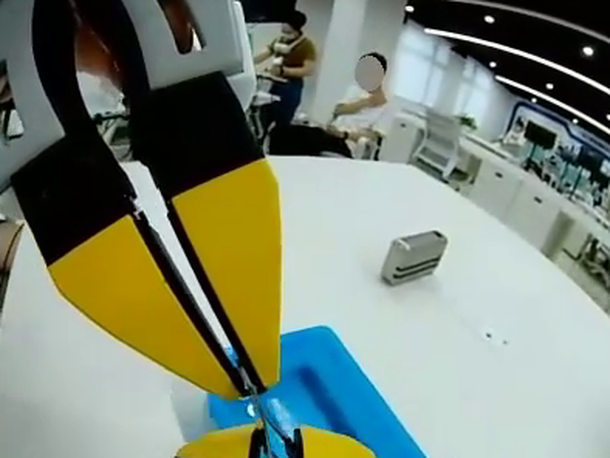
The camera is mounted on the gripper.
Checking: how far is pixel <472, 328> from my camera right now? Tell me briefly.

Maybe 0.425 m.

Is the camera more than 7 m away from pixel <395, 96>?

no

When you look at this picture and think about how far things are from the camera, which would you say is nearer, pixel <418, 317> or pixel <109, 409>? Answer in a sentence.

It's pixel <109, 409>.

